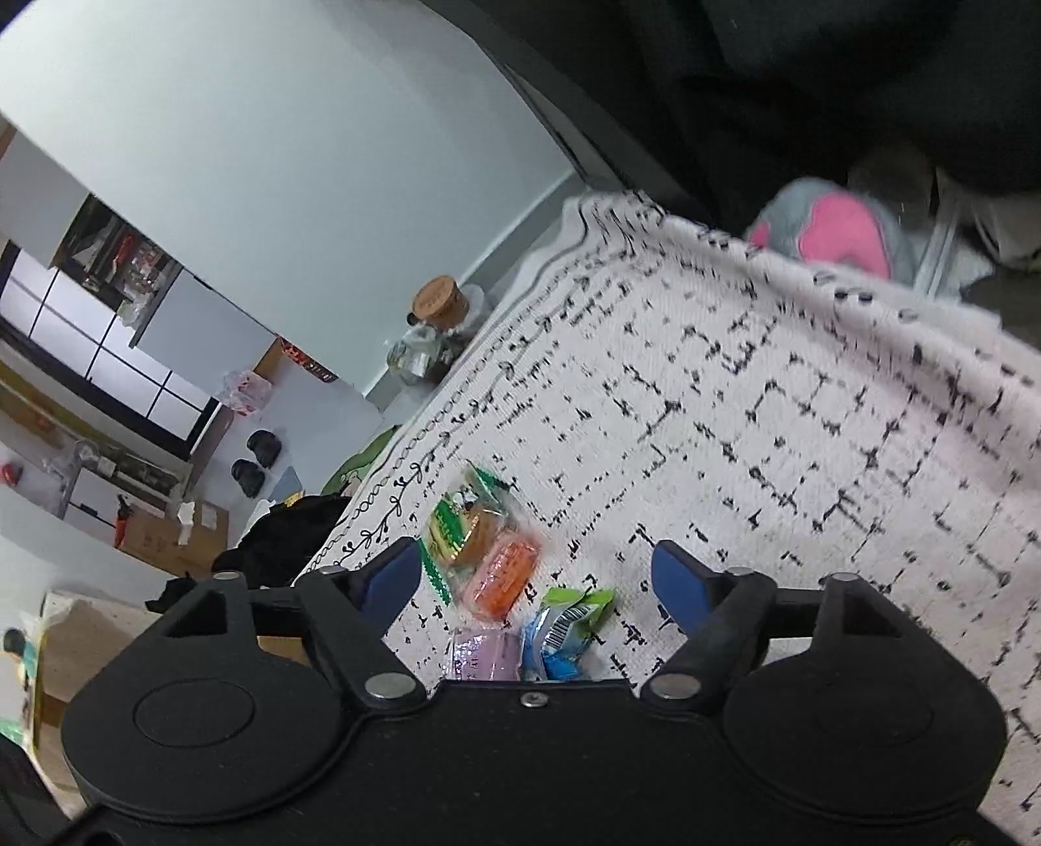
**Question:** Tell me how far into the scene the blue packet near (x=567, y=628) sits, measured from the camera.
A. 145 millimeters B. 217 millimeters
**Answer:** B

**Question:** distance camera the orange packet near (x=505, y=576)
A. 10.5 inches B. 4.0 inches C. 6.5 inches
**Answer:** A

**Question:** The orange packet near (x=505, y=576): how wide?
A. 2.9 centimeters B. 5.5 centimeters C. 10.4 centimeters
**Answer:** A

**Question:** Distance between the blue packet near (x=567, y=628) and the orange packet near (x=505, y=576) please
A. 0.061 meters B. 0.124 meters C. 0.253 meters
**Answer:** A

